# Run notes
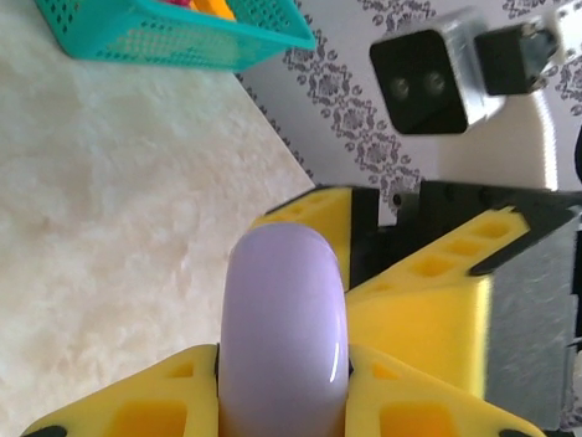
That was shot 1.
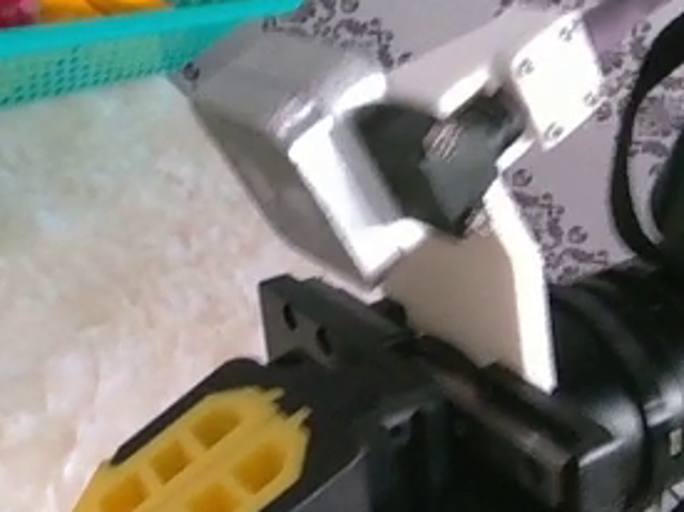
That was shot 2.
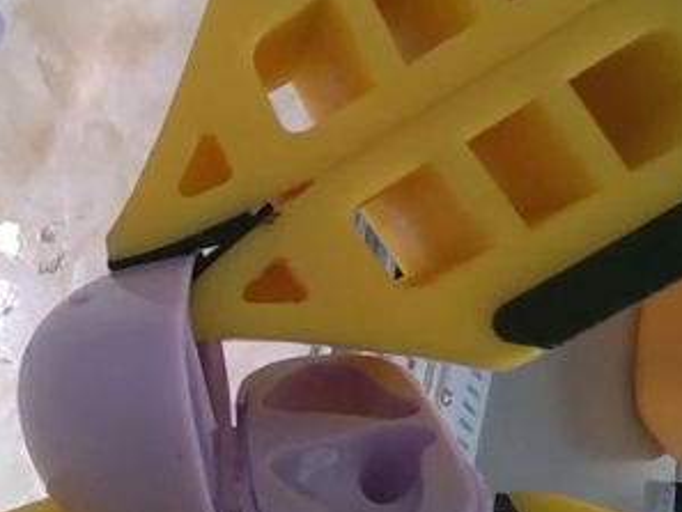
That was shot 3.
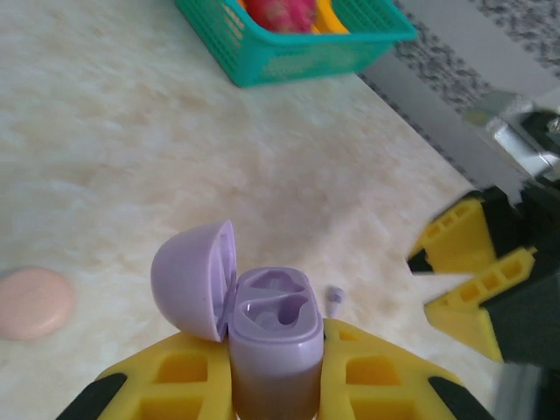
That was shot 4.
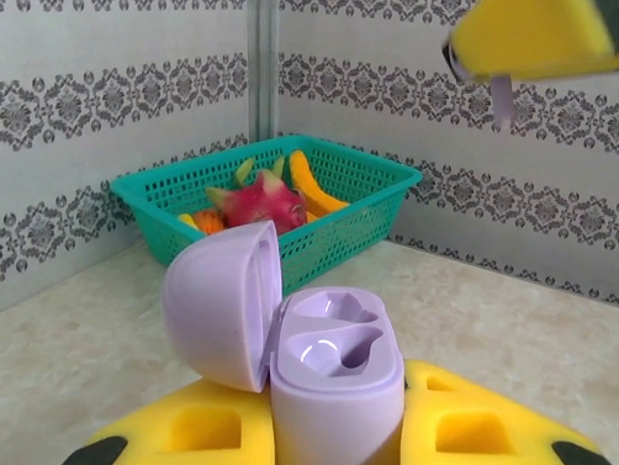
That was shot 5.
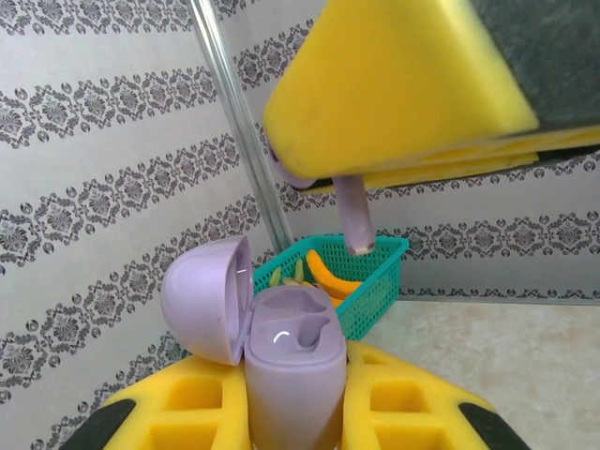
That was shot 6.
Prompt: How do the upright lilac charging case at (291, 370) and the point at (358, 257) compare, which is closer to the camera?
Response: upright lilac charging case at (291, 370)

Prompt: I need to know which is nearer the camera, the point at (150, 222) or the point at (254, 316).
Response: point at (254, 316)

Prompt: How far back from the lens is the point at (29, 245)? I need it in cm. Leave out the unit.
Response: 46.1

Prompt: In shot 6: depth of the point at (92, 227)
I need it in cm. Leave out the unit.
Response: 52.6

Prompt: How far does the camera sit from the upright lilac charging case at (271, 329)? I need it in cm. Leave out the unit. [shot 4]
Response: 7.7

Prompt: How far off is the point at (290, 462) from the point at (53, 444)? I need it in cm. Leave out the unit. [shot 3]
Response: 2.1

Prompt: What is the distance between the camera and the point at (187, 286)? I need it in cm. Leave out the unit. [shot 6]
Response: 6.8

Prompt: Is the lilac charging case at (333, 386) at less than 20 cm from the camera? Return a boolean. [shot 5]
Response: True

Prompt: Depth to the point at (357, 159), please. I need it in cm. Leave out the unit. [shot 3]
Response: 8.6

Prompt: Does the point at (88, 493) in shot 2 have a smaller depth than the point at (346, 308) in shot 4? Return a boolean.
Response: True

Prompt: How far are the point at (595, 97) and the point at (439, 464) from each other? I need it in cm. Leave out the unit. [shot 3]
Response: 3.8

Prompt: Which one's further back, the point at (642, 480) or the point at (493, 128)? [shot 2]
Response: point at (642, 480)

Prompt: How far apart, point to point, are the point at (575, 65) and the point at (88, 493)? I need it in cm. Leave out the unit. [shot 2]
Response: 12.7

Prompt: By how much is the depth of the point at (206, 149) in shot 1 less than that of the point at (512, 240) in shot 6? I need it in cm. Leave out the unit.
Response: 10.9

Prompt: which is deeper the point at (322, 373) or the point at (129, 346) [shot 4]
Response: point at (129, 346)

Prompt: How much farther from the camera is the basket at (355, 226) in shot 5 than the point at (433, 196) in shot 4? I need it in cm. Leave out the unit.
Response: 9.3

